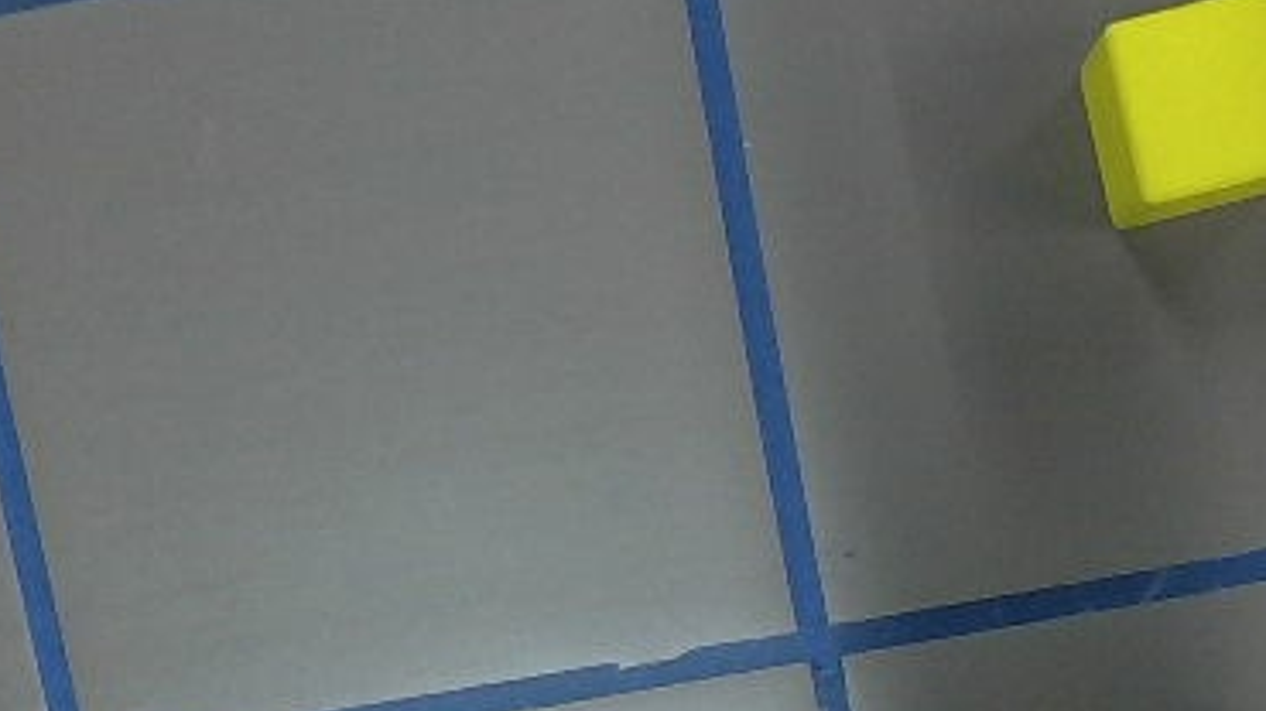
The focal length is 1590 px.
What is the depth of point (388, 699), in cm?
49.8
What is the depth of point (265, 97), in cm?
48.4
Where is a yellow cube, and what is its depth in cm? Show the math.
Pixel: (1202, 121)
Edge pixels: (1176, 10), (1224, 202)
Apparent size = √((1224 − 1176)² + (202 − 10)²) = 198 px
Physical size ≈ 5.2 cm
Distance = focal length × physical size / apparent size = 1590 × 5.2 / 198 = 41.8 cm
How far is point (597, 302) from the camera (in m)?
0.484
